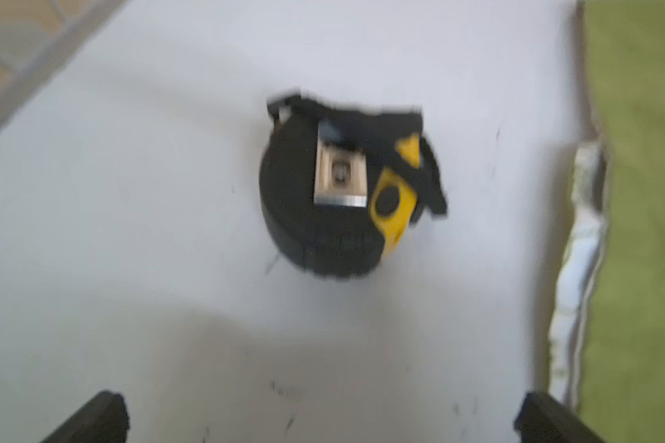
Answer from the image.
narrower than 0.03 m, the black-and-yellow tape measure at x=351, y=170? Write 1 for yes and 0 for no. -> 0
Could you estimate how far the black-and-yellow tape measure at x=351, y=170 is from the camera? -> 0.143 m
